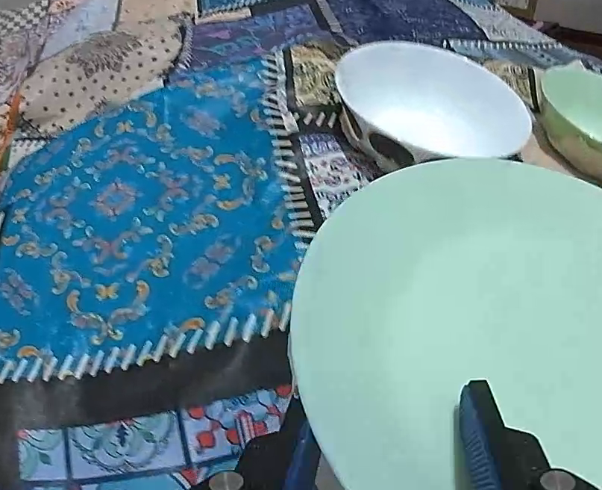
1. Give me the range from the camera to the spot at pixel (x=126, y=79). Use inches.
The camera is 20.9 in from the spot at pixel (x=126, y=79).
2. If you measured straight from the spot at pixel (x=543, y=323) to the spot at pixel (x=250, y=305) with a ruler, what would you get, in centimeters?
~15.5 cm
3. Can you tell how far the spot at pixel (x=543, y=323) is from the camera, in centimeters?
Depth: 13.8 cm.
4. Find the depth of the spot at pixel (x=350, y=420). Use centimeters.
10.2 cm or so.
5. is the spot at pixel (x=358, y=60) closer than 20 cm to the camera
No
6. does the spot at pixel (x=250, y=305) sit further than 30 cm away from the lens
No
